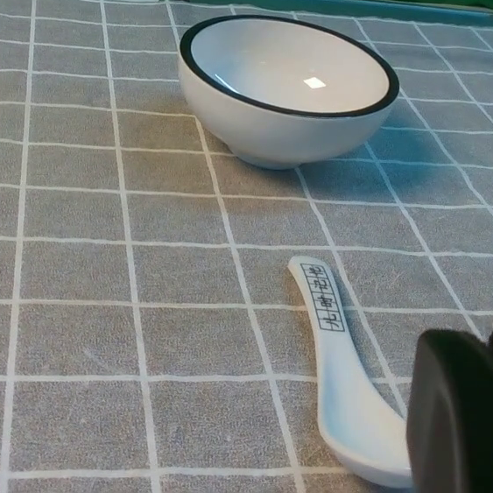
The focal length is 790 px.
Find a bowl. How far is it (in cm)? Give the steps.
Pixel: (287, 87)
Endpoints: (183, 91), (397, 91)
Apparent size = 397 - 183 = 214 px
Real size ≈ 10.8 cm
Distance = focal length × real size / apparent size = 790 × 10.8 / 214 = 39.9 cm
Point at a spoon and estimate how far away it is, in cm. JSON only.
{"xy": [362, 424], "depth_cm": 27.8}
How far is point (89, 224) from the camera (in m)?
0.357
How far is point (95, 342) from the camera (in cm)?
29.9
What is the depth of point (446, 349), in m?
0.107
